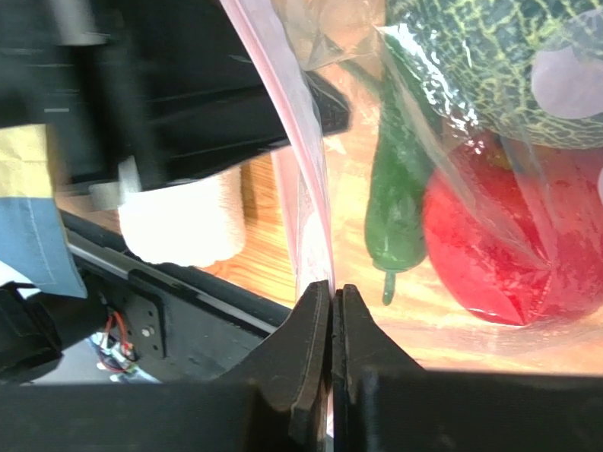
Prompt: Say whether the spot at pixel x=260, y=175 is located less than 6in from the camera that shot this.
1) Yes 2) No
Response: 2) No

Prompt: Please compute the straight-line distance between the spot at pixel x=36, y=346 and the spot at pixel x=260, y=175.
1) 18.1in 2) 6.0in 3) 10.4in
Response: 3) 10.4in

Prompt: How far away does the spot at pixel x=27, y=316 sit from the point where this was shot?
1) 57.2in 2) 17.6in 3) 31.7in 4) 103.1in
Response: 2) 17.6in

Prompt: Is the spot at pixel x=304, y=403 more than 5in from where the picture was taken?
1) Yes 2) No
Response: 2) No

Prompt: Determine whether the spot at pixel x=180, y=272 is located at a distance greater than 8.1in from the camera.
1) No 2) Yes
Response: 2) Yes

